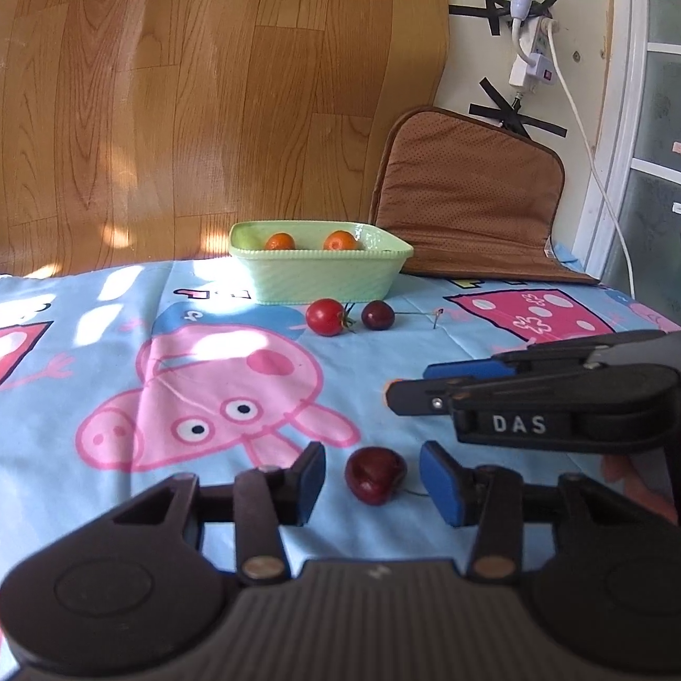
**check: width of the dark red cherry < 46 mm?**
yes

**Order the green basket and the brown cushion by distance to the camera: which is closest?**
the green basket

**Range to the dark red cherry?**
164 mm

